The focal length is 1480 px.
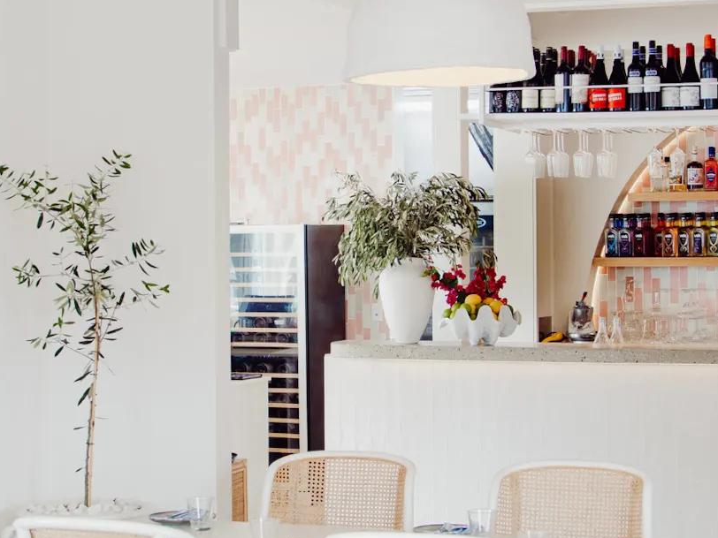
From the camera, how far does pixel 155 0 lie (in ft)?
16.2

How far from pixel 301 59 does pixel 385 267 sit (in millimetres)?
3120

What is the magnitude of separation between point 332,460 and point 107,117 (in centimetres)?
145

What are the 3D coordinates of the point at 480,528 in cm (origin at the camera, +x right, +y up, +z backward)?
(31, -66, -379)

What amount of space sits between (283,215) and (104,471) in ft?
15.6

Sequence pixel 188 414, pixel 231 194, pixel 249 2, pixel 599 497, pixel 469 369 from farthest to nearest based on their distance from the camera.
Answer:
1. pixel 231 194
2. pixel 249 2
3. pixel 469 369
4. pixel 188 414
5. pixel 599 497

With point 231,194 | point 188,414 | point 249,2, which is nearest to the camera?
point 188,414

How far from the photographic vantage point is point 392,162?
9303mm

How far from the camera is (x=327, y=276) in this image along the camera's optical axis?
29.6 feet

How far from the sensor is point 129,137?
196 inches

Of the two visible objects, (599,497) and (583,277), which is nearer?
(599,497)

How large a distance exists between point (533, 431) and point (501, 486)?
1.96 metres

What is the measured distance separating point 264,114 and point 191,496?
541 centimetres

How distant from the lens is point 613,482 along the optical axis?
4.09 m

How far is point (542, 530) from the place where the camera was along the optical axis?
402 centimetres

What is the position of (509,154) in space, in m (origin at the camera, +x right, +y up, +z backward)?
(0.86, 0.66, -8.42)

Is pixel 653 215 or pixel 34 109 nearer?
pixel 34 109

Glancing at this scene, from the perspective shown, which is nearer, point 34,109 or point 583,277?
point 34,109

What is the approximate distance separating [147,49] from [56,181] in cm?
54

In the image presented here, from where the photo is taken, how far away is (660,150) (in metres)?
8.54

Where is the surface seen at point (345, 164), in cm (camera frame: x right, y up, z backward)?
(-9, 67, -947)

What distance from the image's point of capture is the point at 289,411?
8893 mm

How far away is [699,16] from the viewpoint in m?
8.27
